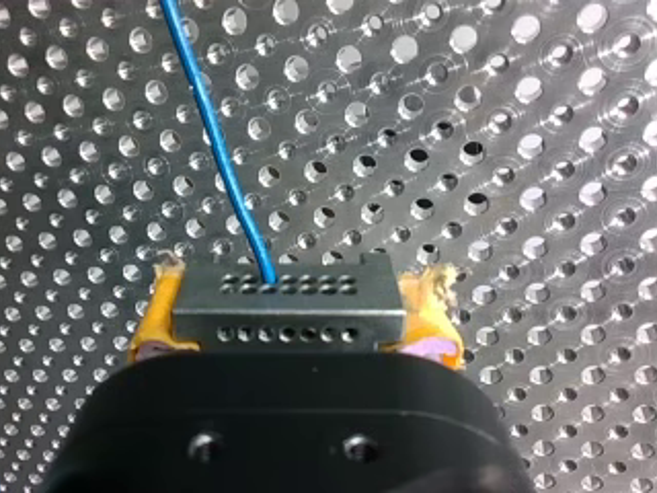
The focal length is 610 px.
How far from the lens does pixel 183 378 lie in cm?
8.2

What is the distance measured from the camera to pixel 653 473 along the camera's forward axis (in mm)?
279

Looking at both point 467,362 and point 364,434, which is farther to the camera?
point 467,362

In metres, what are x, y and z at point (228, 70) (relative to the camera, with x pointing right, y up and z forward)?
(-0.039, 0.068, 0.238)

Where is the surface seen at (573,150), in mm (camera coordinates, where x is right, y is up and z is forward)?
(86, 34, 225)

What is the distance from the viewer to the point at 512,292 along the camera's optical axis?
0.835 feet

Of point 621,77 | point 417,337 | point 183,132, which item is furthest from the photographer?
point 183,132

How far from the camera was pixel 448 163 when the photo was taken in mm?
236

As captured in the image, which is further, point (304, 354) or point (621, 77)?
point (621, 77)

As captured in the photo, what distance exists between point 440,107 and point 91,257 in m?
0.18

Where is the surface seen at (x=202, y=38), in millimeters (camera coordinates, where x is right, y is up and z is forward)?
(-48, 80, 234)

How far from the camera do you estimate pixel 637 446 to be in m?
0.28

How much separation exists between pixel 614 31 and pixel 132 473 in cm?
20.3

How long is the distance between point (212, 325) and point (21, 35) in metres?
0.20

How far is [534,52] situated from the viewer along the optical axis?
0.21 meters

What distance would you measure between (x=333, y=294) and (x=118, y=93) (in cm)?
17.7

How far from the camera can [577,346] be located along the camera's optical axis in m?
0.26

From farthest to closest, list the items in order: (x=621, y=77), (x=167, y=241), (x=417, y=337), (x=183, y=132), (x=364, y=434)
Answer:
(x=167, y=241)
(x=183, y=132)
(x=621, y=77)
(x=417, y=337)
(x=364, y=434)

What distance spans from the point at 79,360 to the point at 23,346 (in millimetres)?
34

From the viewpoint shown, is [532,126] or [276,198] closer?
[532,126]

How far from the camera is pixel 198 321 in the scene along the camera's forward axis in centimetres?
11.4

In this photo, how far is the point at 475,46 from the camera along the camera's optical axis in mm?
217

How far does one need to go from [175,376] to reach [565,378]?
8.83 inches
